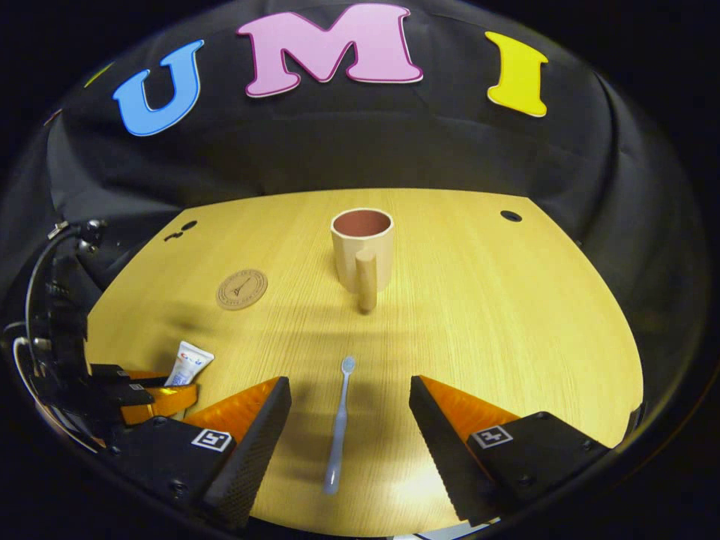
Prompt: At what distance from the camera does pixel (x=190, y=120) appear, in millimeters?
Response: 361 millimeters

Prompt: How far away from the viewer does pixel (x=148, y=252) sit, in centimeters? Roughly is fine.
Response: 48 centimeters

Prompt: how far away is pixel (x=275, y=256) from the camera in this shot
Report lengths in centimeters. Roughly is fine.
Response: 41 centimeters

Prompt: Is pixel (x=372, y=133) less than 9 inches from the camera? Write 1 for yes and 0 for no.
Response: 0

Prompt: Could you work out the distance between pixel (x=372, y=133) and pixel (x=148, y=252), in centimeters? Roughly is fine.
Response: 69 centimeters

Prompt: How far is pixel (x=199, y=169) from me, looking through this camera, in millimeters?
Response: 507 millimeters

